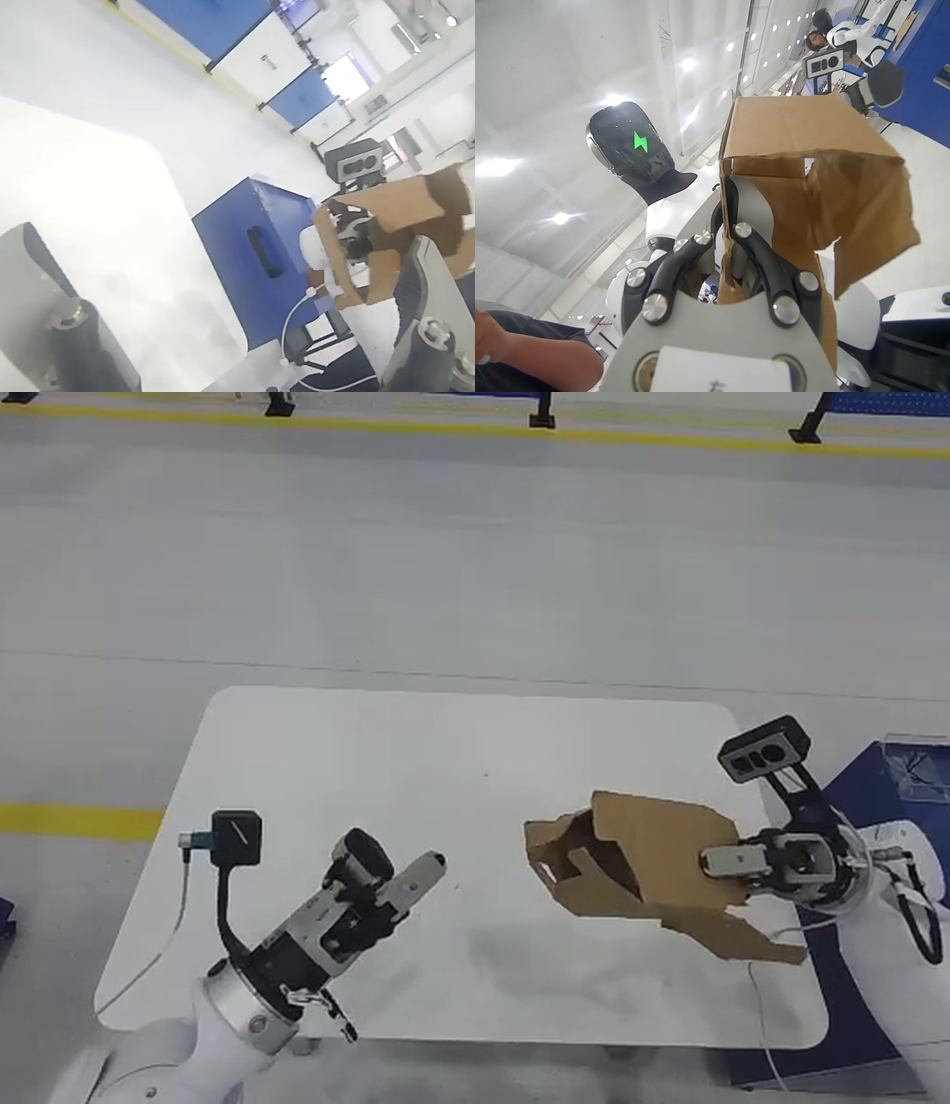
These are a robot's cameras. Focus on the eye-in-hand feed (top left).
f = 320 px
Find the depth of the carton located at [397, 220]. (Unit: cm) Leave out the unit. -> 19.7
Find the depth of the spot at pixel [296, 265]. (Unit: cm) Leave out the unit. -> 78.2
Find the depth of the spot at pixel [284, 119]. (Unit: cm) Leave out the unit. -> 559.7
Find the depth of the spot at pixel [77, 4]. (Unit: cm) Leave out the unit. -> 258.4
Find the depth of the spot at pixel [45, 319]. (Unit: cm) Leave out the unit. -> 7.5
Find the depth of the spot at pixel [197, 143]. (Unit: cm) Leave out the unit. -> 283.9
